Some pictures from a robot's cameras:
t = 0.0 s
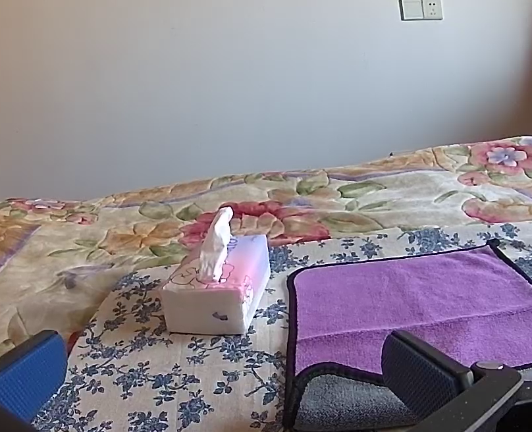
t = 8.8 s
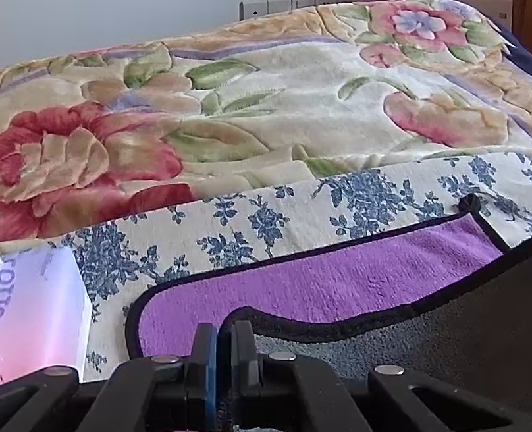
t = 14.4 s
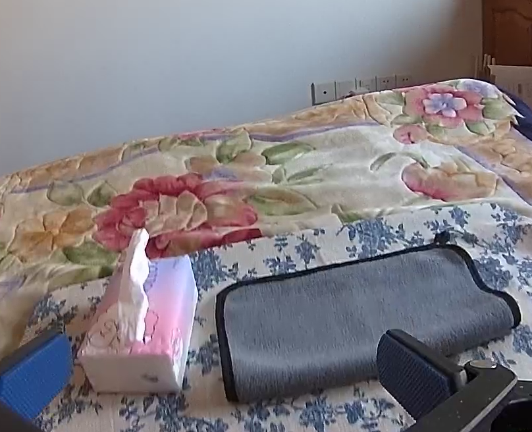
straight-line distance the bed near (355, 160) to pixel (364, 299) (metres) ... 0.40
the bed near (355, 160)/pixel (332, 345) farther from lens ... bed near (355, 160)
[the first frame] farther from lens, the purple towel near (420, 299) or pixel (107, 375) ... purple towel near (420, 299)
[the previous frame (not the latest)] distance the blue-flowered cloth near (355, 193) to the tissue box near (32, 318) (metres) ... 0.27
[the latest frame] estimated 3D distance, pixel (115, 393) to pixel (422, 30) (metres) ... 1.74
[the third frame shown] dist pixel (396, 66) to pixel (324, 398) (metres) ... 1.62
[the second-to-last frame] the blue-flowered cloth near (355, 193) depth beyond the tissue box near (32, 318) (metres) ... 0.17
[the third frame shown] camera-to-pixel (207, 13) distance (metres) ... 1.56
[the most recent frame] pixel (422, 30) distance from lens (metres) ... 1.73
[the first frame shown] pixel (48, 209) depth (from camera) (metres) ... 1.03
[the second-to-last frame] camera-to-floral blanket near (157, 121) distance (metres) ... 0.56
